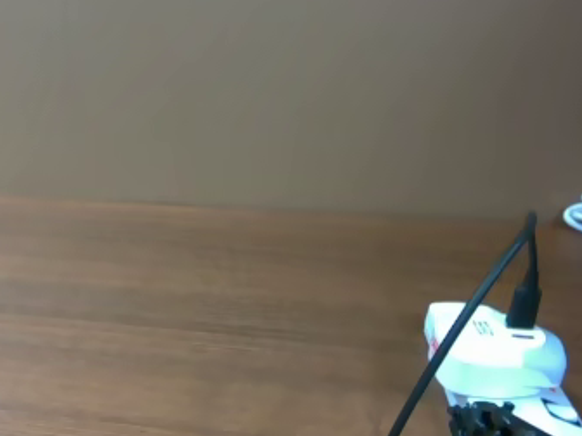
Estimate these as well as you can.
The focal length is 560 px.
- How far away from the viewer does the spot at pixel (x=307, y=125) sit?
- The distance from the camera to the spot at pixel (x=307, y=125) is 61.4 centimetres.
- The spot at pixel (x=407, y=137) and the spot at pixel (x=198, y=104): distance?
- The spot at pixel (x=407, y=137) and the spot at pixel (x=198, y=104) sit about 22.5 centimetres from each other.
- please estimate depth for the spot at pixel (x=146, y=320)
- In camera coordinates, the spot at pixel (x=146, y=320) has a depth of 42.9 centimetres.
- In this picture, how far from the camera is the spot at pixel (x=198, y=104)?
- The camera is separated from the spot at pixel (x=198, y=104) by 59.7 centimetres.
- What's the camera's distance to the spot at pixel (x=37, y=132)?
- The spot at pixel (x=37, y=132) sits 59.9 centimetres from the camera.
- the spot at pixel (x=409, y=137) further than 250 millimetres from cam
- yes
